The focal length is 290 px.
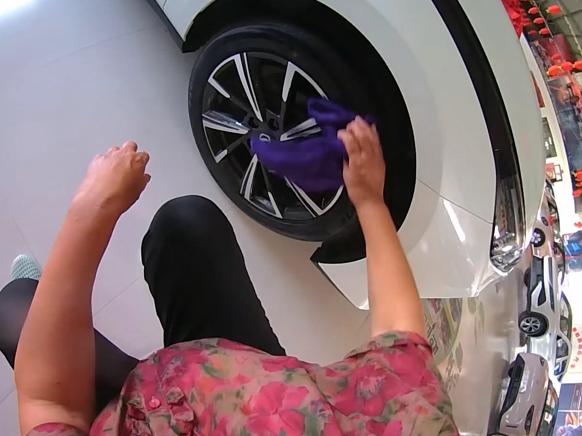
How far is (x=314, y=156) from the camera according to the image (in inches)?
22.79

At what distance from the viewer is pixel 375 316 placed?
0.440 metres

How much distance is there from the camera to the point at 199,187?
1043 millimetres

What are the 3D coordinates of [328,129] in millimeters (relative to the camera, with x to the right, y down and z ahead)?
(72, -169, 538)

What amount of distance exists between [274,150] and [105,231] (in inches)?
16.95

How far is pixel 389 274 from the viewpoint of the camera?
0.434m

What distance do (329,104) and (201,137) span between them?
0.476m

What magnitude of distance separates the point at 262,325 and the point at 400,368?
0.272 metres

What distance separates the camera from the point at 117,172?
0.279 m

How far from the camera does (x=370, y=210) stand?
1.660ft

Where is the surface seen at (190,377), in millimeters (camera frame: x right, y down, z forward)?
(-105, 168, 263)

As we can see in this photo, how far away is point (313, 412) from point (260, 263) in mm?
884

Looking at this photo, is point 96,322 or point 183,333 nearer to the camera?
point 183,333

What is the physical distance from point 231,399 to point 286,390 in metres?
0.052

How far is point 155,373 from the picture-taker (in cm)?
26.7

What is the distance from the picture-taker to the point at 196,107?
78.3cm

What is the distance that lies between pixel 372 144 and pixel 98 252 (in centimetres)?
45.0

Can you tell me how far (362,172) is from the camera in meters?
0.496

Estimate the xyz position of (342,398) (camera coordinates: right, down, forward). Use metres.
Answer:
(0.055, 0.179, 0.250)
